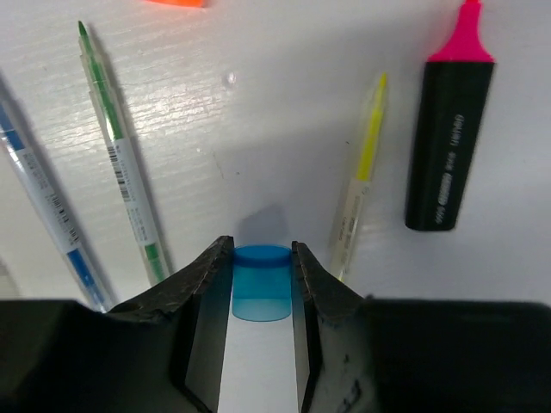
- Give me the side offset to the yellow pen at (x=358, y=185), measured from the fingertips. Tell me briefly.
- Roughly 4.4 cm right for the yellow pen at (x=358, y=185).
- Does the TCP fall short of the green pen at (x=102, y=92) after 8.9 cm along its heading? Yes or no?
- No
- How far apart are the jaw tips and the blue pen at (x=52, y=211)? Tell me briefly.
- 9.6 cm in a straight line.
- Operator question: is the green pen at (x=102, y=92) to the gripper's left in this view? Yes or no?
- Yes
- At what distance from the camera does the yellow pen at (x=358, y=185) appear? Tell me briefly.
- 15.7 cm, roughly.
